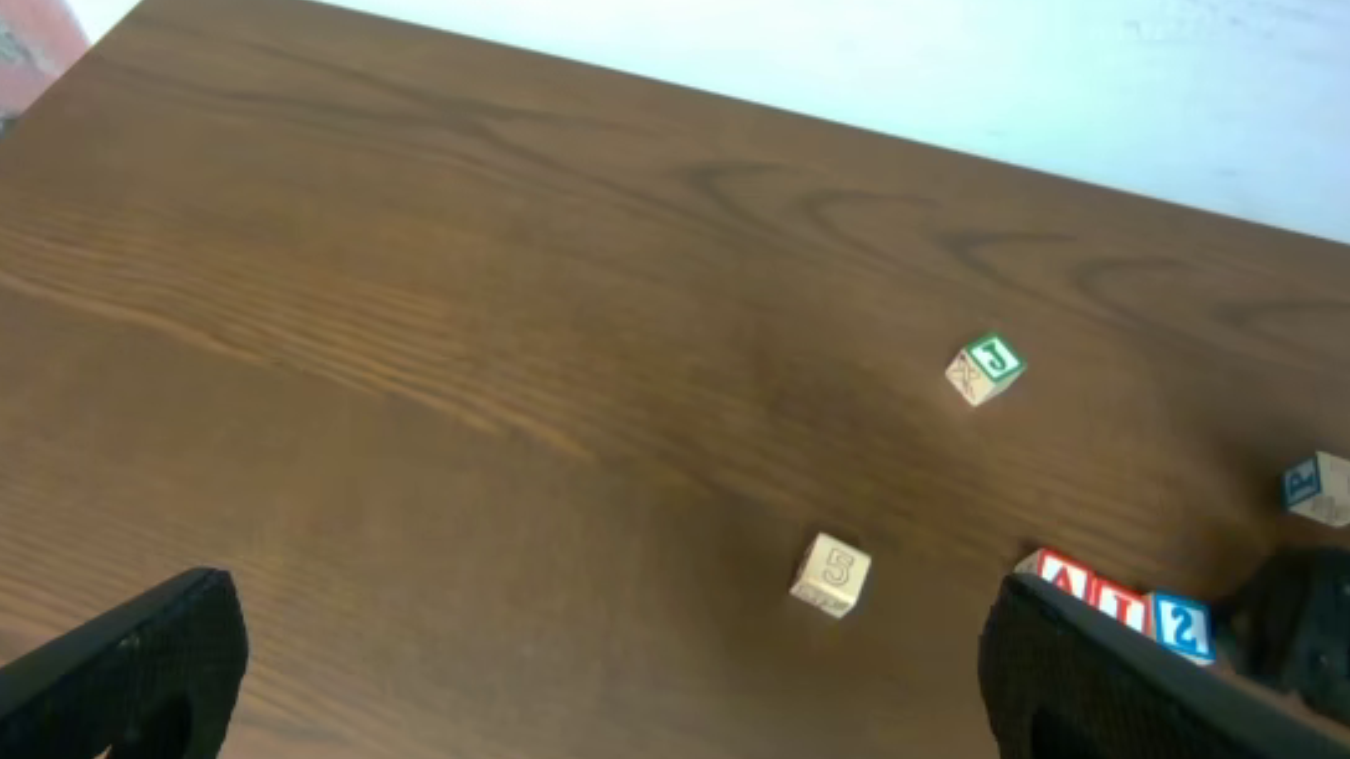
Q1. What's the depth to the block near (830,579)? (in centimetres) Leave out the unit.
A1. 42.4

Q2. how wide would u say the block near (830,579) is
(in centimetres) Leave out the unit.
A2. 3.3

